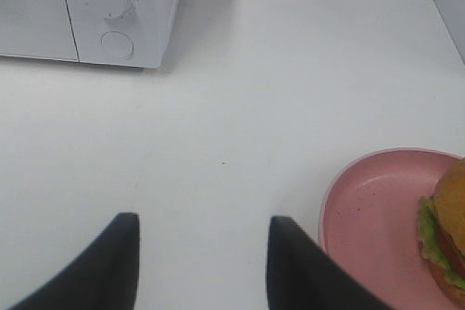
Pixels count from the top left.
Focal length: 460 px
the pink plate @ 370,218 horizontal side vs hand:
right
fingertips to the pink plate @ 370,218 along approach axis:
9 inches
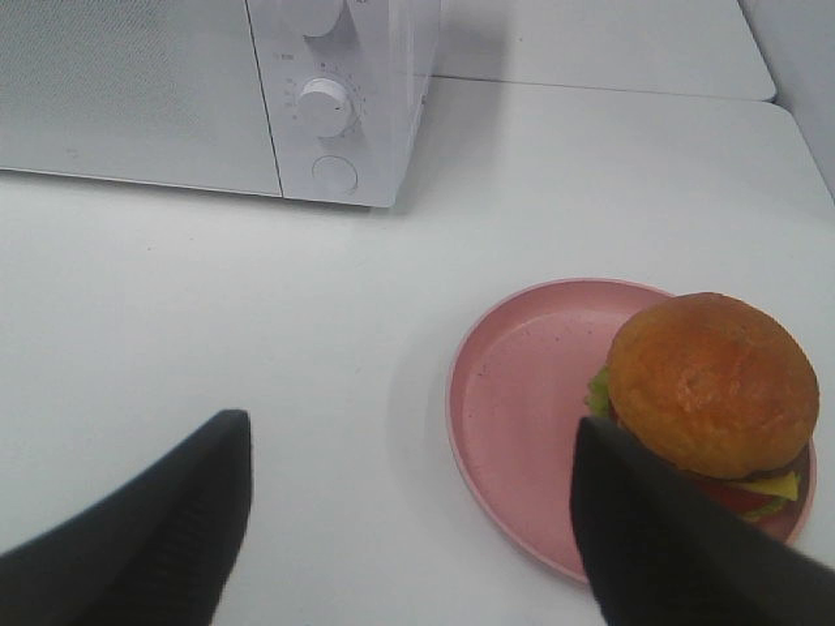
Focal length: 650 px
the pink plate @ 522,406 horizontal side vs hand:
right
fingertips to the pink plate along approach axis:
10 inches
